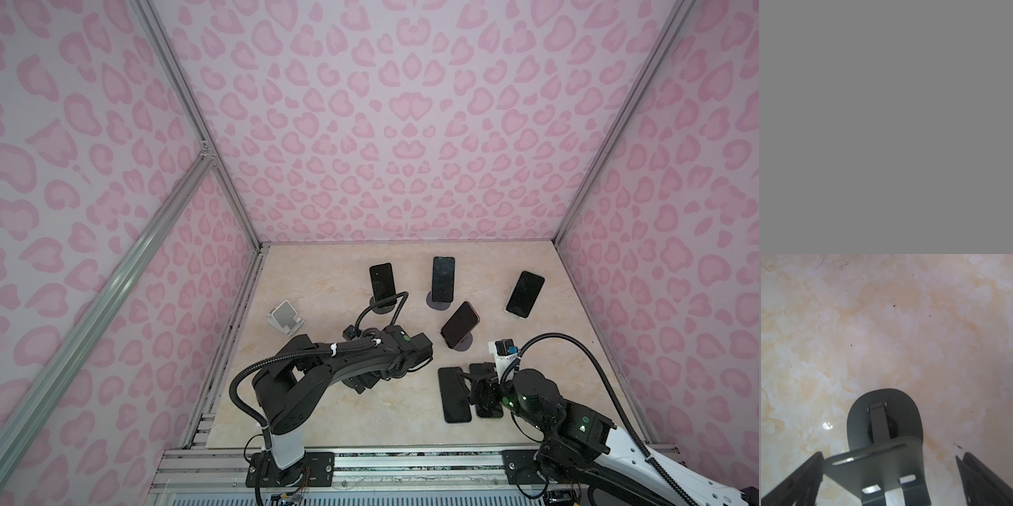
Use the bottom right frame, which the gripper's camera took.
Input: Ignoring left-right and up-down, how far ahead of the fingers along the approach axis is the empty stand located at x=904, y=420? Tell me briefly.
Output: Roughly 5.7 centimetres.
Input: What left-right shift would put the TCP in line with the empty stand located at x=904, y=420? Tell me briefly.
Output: Best guess: 1.6 centimetres right.
